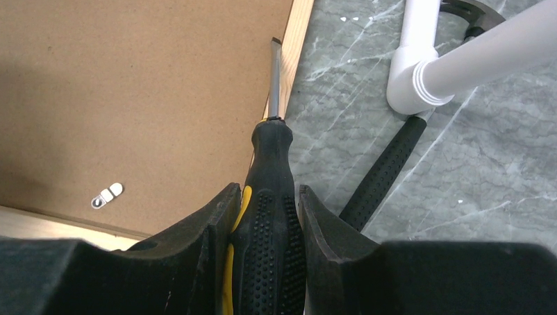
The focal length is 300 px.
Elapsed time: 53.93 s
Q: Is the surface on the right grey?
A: Yes, it's grey.
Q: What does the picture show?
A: A gripper holds a black and yellow screwdriver over a brown board with light wooden edging.
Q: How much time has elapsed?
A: 53.93 s
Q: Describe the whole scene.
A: A dark gripper holds a screwdriver with a black and yellow handle. On the left is a brown board with light wooden edges and a small white and metal piece on it. On the right, a grey marble-patterned surface holds a black-handled tool and white tubes.
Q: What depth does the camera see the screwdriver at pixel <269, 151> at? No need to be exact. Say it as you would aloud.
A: Fourteen centimetres
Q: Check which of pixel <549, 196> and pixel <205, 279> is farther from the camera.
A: Pixel <549, 196>
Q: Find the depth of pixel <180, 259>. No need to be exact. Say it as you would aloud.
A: Six centimetres
